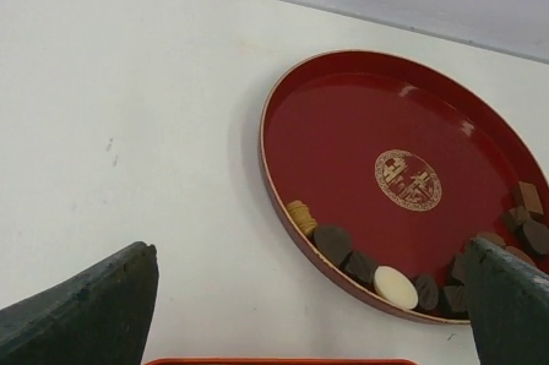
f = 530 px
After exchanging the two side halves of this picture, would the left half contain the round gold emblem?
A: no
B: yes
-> B
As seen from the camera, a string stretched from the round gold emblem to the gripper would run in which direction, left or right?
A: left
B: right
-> A
